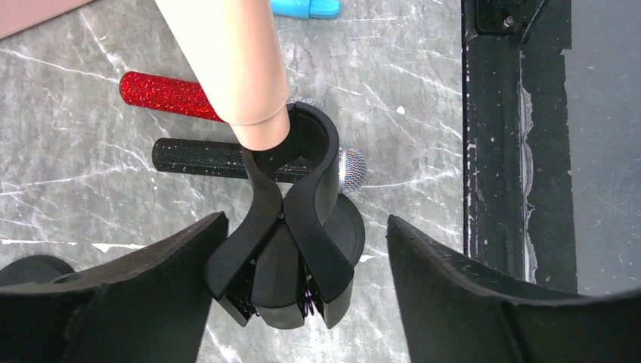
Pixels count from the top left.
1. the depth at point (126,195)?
About 38.7 centimetres
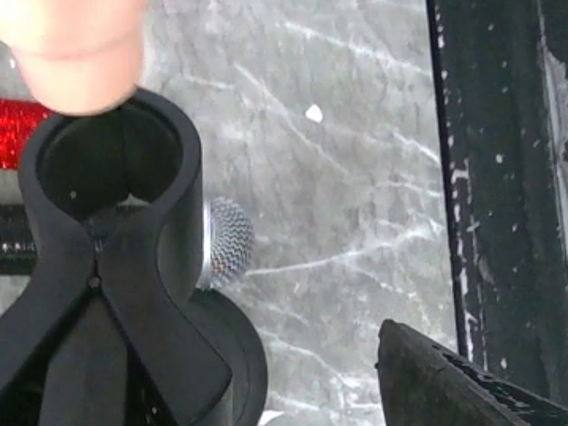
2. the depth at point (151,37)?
About 41.1 centimetres
